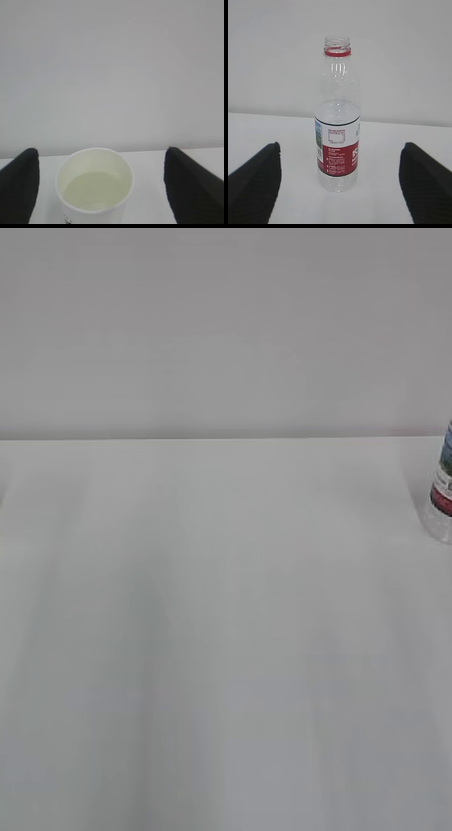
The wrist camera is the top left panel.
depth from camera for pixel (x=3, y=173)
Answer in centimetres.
The camera is 8.5 centimetres from pixel (x=3, y=173).
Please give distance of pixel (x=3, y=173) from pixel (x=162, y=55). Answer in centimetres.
About 32.8 centimetres apart.
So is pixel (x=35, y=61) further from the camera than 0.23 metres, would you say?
Yes
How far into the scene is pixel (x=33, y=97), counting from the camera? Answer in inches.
Close to 14.8 inches.
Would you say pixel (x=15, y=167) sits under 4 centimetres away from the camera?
No
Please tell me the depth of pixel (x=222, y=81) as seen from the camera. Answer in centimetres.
It's about 41.5 centimetres away.
